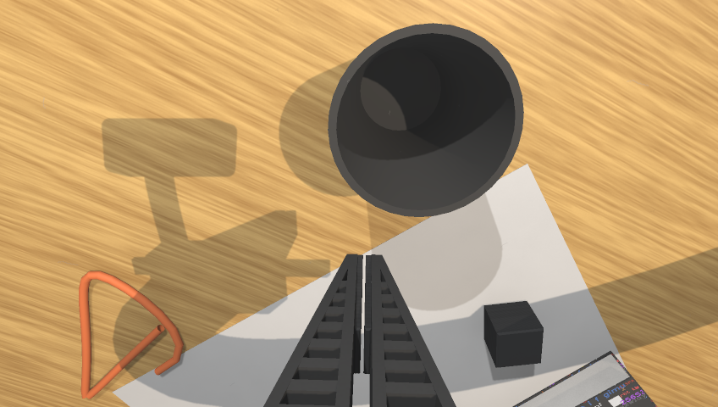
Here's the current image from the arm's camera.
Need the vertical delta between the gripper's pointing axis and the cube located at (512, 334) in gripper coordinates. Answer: down 105 millimetres
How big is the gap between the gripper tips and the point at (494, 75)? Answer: around 85 millimetres
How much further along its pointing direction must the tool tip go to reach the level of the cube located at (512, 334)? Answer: around 86 millimetres
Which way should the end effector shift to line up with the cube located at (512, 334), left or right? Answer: right
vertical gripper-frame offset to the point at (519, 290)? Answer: down 94 millimetres
